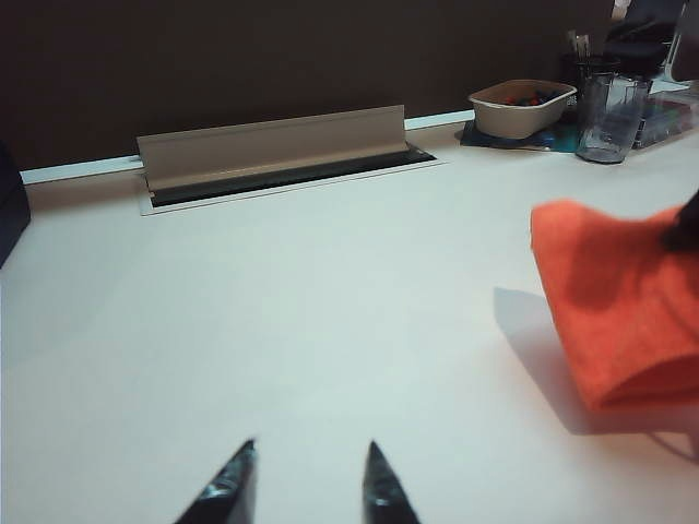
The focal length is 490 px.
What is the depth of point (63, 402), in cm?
31.3
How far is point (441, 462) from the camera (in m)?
0.273
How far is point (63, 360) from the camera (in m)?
0.345
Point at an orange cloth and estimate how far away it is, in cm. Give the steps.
Position in the image: (623, 295)
Edge pixels: (614, 218), (614, 407)
Span in pixels = 407 − 218 = 189 px
Physical span ≈ 11.0 cm
Depth = focal length × physical span ÷ span in pixels = 490 × 11.0 ÷ 189 = 28.5 cm
